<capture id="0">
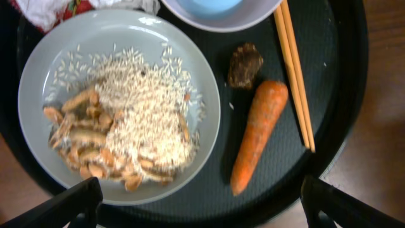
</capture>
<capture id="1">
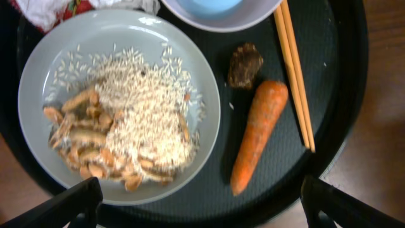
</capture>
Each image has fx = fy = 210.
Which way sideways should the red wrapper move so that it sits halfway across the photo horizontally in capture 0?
right

